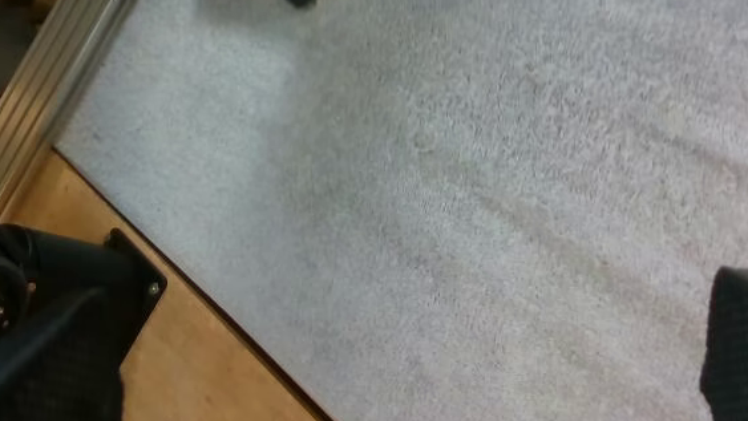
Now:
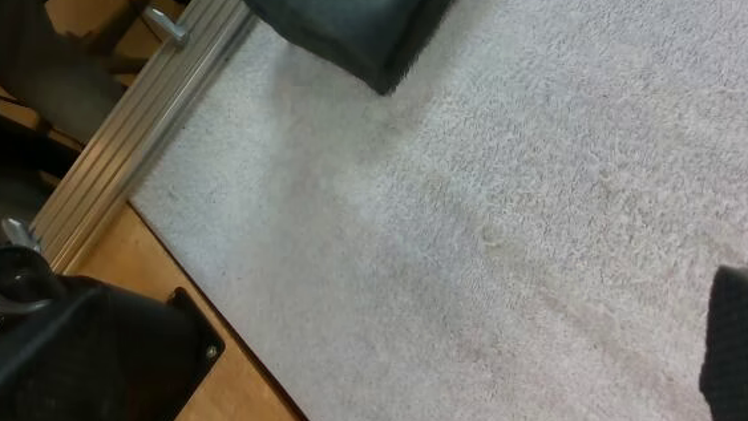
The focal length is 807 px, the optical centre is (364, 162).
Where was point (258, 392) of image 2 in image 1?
[204, 323]
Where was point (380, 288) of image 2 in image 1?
[317, 207]
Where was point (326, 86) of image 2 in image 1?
[245, 7]
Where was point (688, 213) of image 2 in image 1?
[614, 97]
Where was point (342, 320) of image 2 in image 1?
[282, 243]
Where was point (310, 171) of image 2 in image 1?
[236, 97]
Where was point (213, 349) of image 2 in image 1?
[155, 286]
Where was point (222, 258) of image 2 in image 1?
[156, 194]
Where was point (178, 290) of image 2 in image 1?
[114, 231]
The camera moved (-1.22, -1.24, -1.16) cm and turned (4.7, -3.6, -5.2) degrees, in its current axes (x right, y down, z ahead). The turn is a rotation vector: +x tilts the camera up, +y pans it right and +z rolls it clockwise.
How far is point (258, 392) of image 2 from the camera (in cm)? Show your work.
Same point in image 1: (204, 323)
Lens distortion: small
Without the rotation = (204, 323) rotated by (-4.7, 3.6, 5.2) degrees = (237, 378)
Disparity in x = 237 - 258 = -21 px
Pixels from centre = 237 - 364 = -127 px
Depth = (focal length * move right - pixels from centre * move ahead) / disparity = (807 * (-1.22) - (-127) * (-1.16)) / (-21) = (-984.54 - 147.32) / (-21) = -1131.86 / (-21) = 53.9 cm
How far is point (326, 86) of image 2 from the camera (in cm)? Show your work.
Same point in image 1: (245, 7)
Lens distortion: small
Without the rotation = (245, 7) rotated by (-4.7, 3.6, 5.2) degrees = (309, 68)
Disparity in y = 68 - 86 = -18 px
Pixels from centre = 68 - 162 = -94 px
Depth = (focal length * move down - pixels from centre * move ahead) / disparity = (807 * (-1.24) - (-94) * (-1.16)) / (-18) = (-1000.68 - 109.04) / (-18) = -1109.72 / (-18) = 61.7 cm
